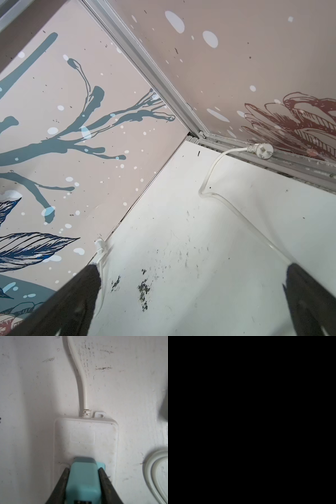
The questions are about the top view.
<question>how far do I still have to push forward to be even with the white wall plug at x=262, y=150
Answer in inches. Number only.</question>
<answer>11.2</answer>
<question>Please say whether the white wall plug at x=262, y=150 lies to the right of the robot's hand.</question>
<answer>Yes</answer>
